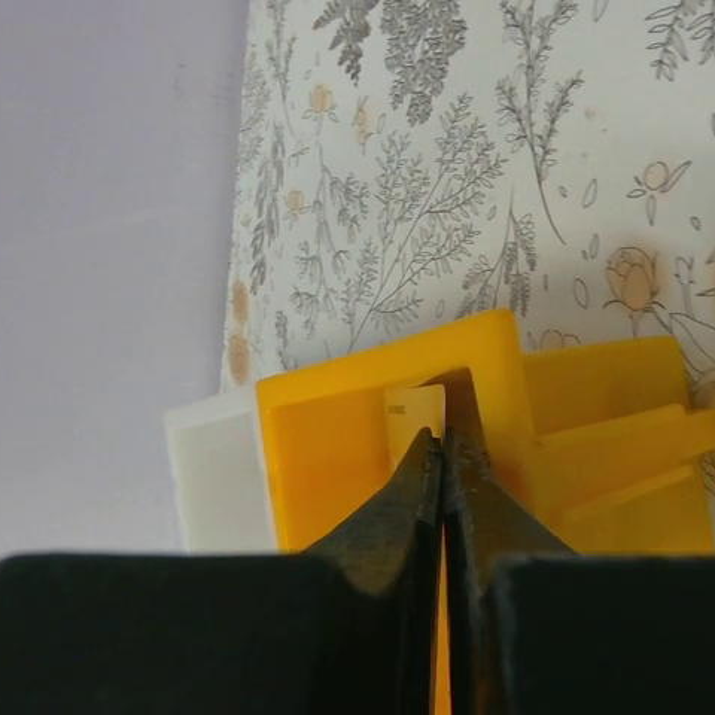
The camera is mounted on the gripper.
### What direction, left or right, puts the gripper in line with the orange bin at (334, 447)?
left

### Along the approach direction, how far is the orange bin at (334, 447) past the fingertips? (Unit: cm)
3.0

